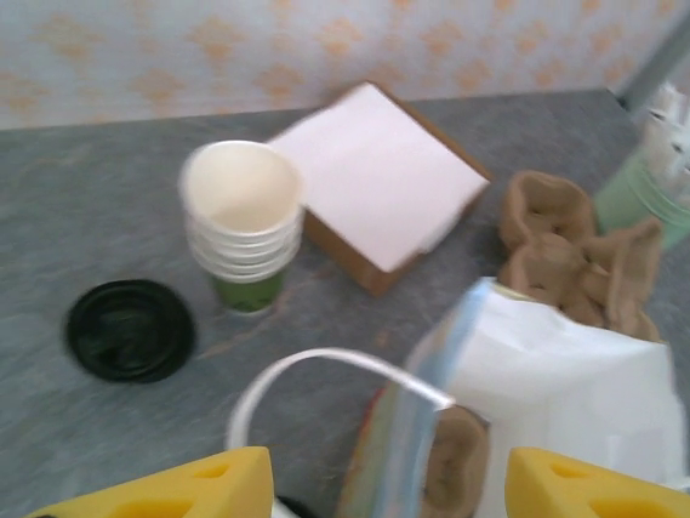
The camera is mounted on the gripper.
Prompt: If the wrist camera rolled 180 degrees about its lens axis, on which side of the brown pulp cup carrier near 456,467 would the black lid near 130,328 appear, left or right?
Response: right

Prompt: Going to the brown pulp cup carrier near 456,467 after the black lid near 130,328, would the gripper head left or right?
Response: right

